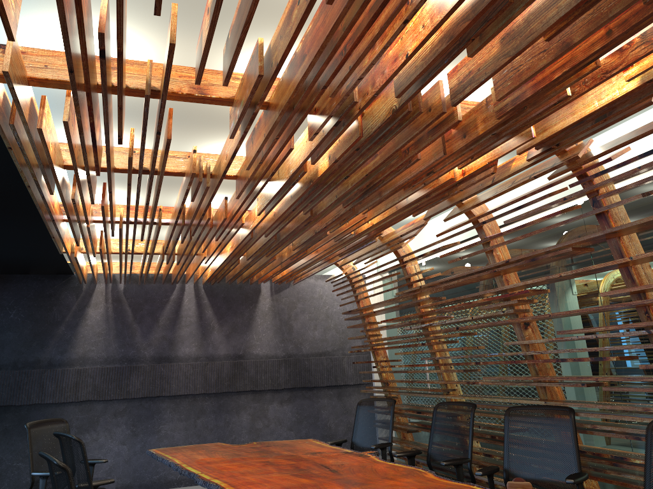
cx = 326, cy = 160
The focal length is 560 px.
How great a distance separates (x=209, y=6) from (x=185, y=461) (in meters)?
4.64

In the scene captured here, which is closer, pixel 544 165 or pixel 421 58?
pixel 421 58

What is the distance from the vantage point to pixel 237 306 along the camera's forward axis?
905 centimetres

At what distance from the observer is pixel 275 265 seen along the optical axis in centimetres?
768

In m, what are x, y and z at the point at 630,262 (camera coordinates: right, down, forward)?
(1.99, 0.67, 3.66)

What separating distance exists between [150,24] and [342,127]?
1.30 m

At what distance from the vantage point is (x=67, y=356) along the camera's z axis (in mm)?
8033

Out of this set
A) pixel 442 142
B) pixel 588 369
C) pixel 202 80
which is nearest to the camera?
pixel 202 80

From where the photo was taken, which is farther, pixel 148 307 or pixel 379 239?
pixel 148 307

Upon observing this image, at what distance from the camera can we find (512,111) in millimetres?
3230

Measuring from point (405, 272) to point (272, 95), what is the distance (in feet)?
13.0

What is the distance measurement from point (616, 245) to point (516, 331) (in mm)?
1498

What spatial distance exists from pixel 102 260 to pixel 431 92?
505 cm

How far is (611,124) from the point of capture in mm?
3362

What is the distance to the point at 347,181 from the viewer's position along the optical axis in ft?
14.8

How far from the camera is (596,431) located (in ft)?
13.5

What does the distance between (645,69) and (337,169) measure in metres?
1.99

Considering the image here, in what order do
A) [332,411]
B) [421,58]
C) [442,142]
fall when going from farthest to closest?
[332,411] > [442,142] > [421,58]

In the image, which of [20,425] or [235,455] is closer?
[235,455]

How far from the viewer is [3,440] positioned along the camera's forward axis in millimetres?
7461

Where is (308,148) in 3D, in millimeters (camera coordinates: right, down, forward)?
(-116, -80, 3686)

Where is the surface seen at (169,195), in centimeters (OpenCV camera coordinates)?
(-184, 41, 656)

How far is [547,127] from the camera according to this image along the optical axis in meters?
3.65
